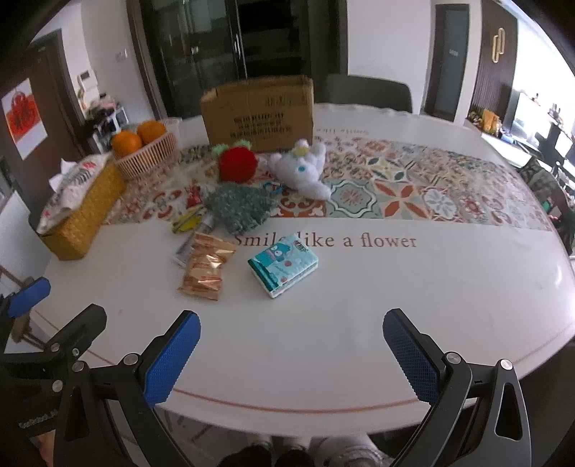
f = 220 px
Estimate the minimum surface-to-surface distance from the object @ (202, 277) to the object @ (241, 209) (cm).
1.4
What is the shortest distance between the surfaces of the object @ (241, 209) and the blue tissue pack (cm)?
4.2
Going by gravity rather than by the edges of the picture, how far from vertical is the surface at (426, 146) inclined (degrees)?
90
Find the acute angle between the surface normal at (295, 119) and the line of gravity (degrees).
89
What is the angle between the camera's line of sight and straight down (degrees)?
40
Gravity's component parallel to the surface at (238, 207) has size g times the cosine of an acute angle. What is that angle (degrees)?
77
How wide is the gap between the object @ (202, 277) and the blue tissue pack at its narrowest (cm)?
2.6
